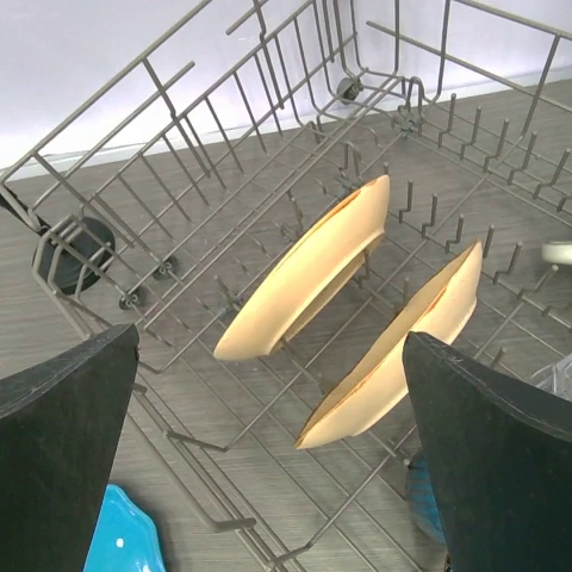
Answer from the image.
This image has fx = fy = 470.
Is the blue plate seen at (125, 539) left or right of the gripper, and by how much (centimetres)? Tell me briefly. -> About 14.0 centimeters to the left.
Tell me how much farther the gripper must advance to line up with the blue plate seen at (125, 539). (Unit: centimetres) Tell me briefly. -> Around 1.3 centimeters forward.
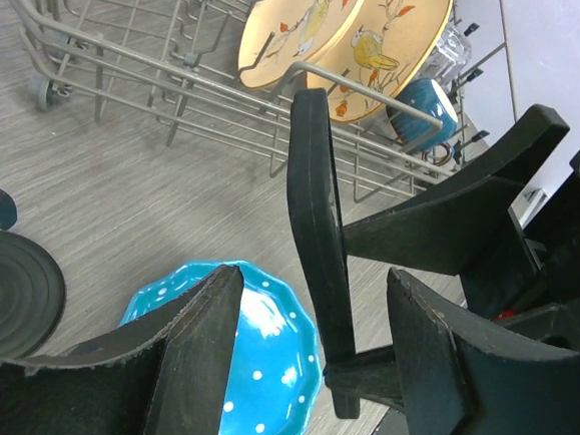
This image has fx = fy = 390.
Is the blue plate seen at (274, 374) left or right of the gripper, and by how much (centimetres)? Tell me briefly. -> About 4.2 centimeters to the left.
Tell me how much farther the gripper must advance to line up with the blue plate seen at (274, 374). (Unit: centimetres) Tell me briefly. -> Around 5.2 centimeters forward.
